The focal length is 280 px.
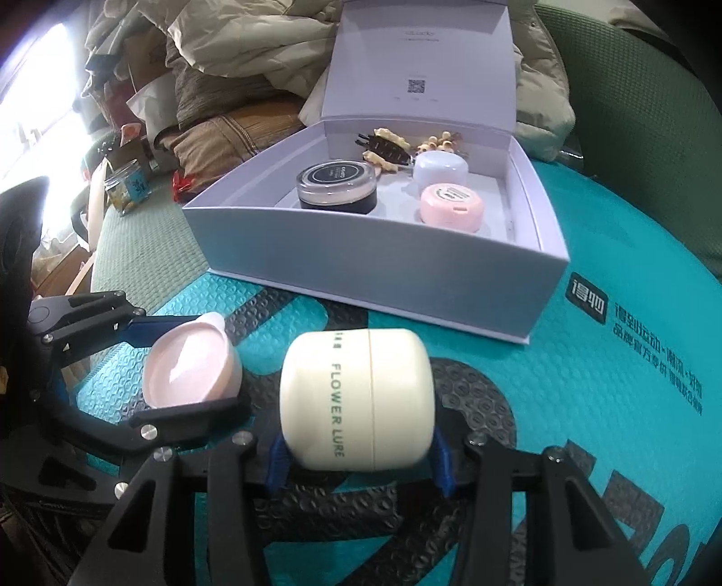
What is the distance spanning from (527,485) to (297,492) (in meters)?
0.090

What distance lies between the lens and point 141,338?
120mm

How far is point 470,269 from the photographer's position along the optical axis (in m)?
0.109

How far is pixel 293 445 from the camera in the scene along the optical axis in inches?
3.10

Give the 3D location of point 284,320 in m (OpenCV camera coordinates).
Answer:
(-0.042, 0.005, 0.155)

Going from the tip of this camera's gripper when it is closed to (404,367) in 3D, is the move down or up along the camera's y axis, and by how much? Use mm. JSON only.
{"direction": "up", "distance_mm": 20}

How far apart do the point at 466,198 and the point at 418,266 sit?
10.0 cm

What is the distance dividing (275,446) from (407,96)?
321 millimetres

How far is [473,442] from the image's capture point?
7.3 centimetres

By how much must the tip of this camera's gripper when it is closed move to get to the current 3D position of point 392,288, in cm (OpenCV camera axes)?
(1.6, -4.8, 0.6)

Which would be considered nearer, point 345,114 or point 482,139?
point 482,139

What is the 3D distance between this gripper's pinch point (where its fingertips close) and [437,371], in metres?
0.038

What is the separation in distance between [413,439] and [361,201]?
0.172 meters

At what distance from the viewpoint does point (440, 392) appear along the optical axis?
123 millimetres

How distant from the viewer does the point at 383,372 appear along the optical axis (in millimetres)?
80

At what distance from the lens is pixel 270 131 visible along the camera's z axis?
0.314 metres

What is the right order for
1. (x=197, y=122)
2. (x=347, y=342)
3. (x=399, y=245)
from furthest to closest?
(x=197, y=122) → (x=399, y=245) → (x=347, y=342)

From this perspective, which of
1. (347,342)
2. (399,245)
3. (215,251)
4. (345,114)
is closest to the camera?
(347,342)

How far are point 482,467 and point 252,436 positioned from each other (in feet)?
0.226

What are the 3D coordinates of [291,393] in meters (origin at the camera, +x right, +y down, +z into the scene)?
(-0.020, 0.025, 0.080)

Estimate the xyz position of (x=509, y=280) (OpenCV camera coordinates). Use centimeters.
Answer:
(6.4, -1.3, 10.5)

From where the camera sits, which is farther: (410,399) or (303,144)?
(303,144)

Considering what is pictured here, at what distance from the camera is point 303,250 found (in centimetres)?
13.7

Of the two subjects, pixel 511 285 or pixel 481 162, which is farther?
pixel 481 162

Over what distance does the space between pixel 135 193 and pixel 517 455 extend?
0.553m

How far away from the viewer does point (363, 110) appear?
0.248 meters

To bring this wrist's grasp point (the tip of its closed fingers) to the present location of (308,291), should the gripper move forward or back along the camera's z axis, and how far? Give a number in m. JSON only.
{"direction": "forward", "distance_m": 0.032}
